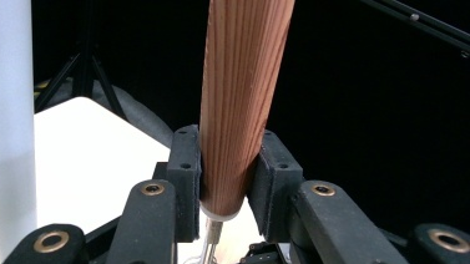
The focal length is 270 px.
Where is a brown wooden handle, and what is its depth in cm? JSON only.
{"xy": [248, 23], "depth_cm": 6.5}
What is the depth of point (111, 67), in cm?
160.9
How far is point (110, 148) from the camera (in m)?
0.529
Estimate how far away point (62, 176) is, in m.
0.446
